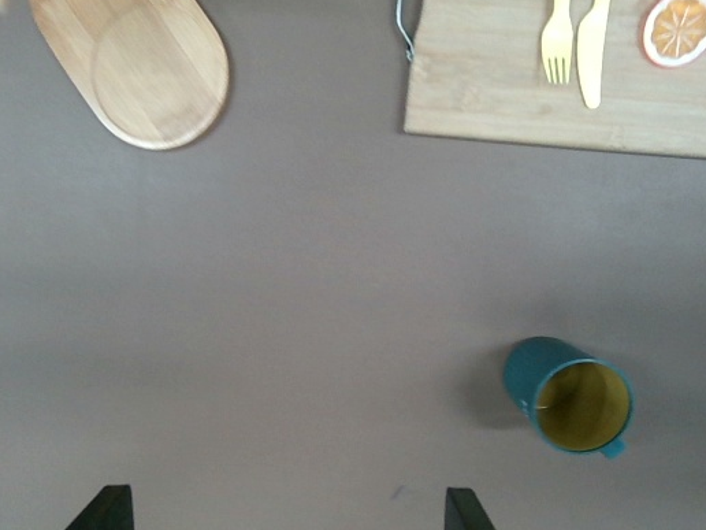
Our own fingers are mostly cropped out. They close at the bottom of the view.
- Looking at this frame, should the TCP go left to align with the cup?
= No
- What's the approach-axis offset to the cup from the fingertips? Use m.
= 0.345
